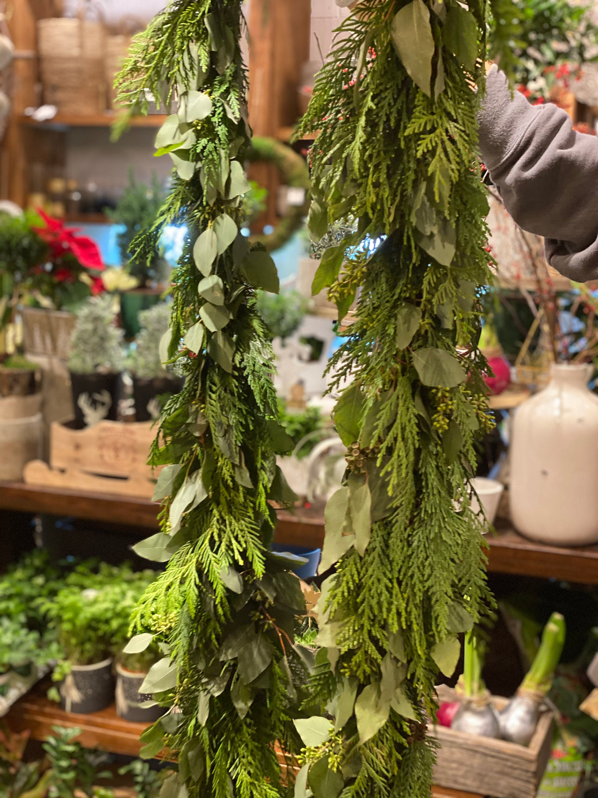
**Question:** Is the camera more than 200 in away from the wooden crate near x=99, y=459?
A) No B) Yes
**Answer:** A

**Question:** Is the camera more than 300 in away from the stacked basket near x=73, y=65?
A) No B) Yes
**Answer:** A

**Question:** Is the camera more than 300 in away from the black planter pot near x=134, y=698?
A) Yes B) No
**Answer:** B

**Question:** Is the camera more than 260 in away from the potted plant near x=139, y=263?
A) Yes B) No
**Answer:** B

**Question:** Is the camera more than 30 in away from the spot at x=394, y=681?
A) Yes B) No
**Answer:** A

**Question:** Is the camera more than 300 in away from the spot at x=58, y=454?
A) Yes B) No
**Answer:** B

